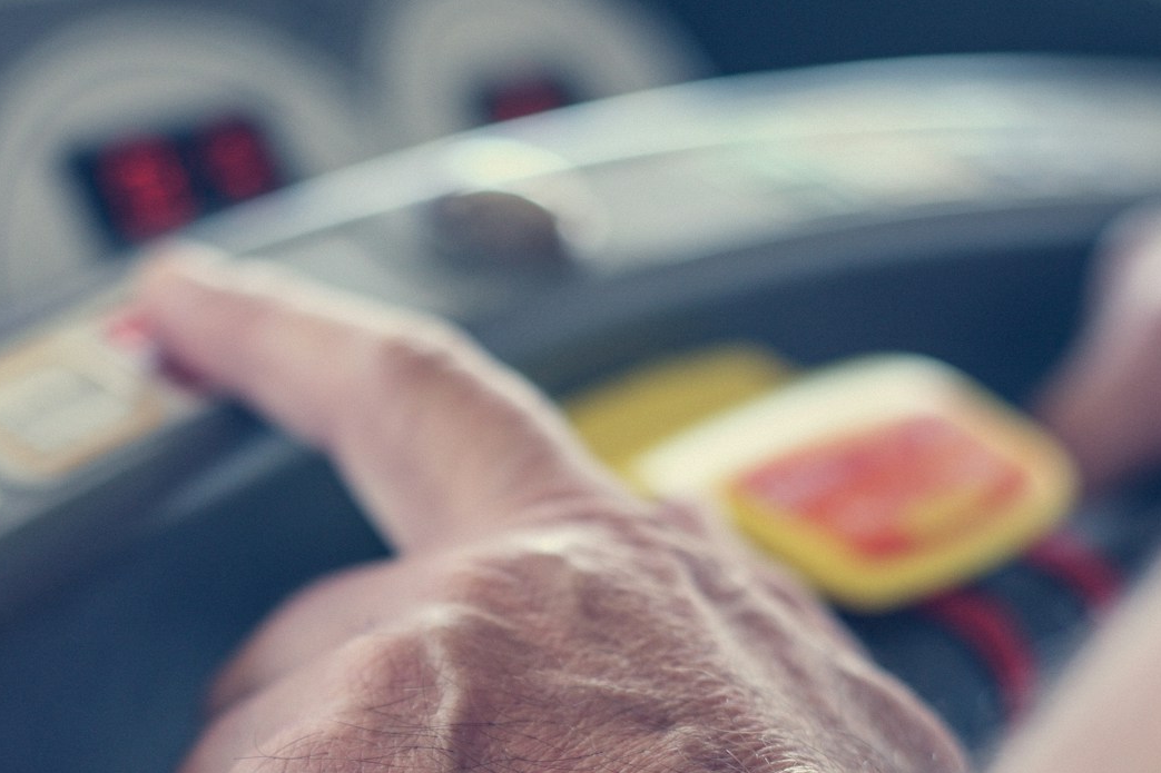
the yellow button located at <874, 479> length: 8.0 centimetres
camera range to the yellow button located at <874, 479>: 36.8 centimetres
